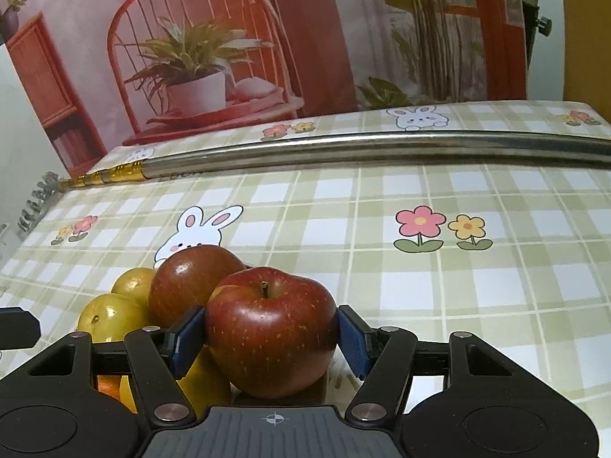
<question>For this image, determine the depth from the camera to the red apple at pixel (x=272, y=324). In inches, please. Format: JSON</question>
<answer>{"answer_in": 4.8}</answer>
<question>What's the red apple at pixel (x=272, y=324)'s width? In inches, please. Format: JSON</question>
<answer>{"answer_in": 2.1}</answer>
